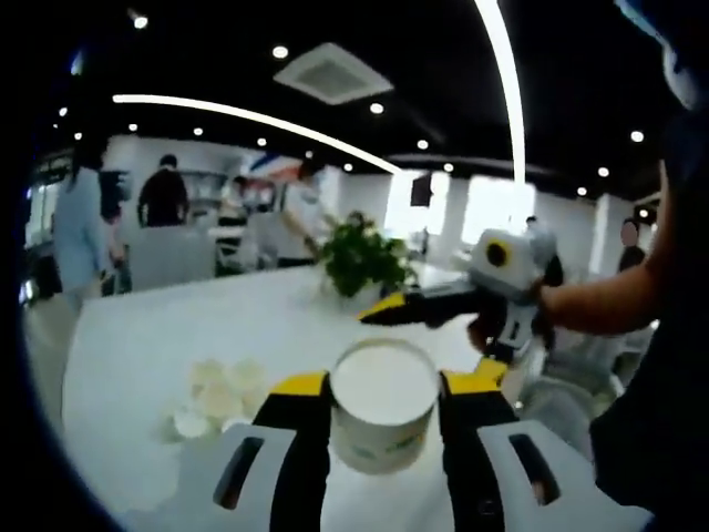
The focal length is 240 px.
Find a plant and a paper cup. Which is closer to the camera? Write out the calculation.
Plant: at (358, 257), depth: about 78.0 cm
Paper cup: at (384, 381), depth: about 9.7 cm
Compare the depths: 9.7 < 78.0
Answer: paper cup
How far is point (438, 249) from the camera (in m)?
5.565
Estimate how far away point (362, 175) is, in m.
6.251
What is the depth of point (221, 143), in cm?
361.8
